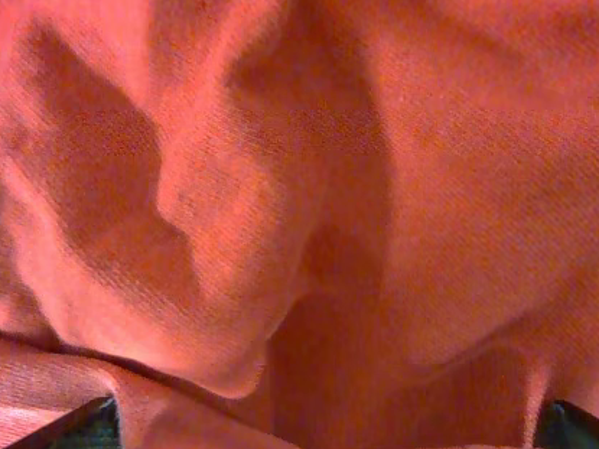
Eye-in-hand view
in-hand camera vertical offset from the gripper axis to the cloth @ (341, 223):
3.8 centimeters up
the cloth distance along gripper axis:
1.4 centimeters
